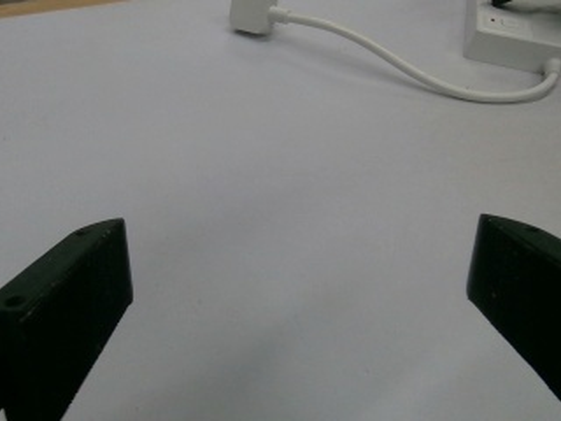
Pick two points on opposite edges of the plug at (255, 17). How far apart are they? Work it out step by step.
Physical size ~ 3.4 cm
Endpoints: (230, 17), (269, 17)
Apparent size = 269 - 230 = 39 px
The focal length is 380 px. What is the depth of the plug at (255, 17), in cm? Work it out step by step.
Depth = focal length * physical size / apparent size = 380 * 3.4 / 39 = 33.1 cm
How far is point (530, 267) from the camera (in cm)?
7.6
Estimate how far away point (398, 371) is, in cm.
14.6
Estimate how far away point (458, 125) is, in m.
0.255
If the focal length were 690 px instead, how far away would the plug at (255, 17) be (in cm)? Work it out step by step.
Depth = focal length * physical size / apparent size = 690 * 3.4 / 39 = 60.2 cm
